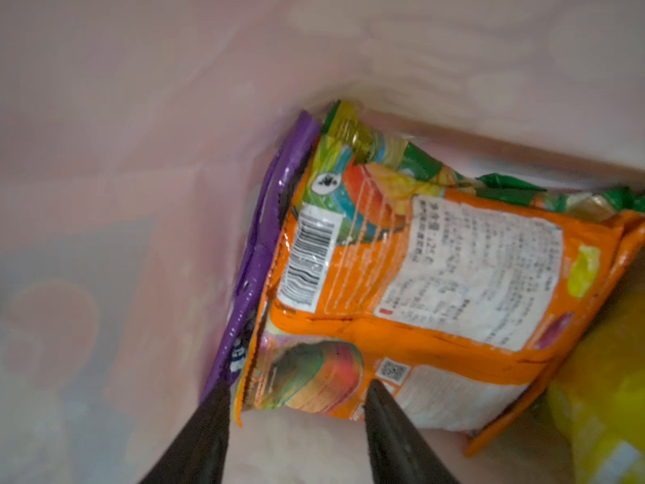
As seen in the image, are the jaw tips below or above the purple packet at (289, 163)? In the image, the jaw tips are below the purple packet at (289, 163).
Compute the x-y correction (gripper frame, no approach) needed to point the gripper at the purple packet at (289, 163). To center the purple packet at (289, 163) on the tool axis, the gripper moves 0.004 metres left and 0.067 metres up.
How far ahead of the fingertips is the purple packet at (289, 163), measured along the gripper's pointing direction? Counting only the direction the gripper points, the purple packet at (289, 163) is ahead of the jaw tips by 0.038 metres.
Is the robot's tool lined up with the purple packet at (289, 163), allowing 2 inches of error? No.
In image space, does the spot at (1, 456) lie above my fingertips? No.
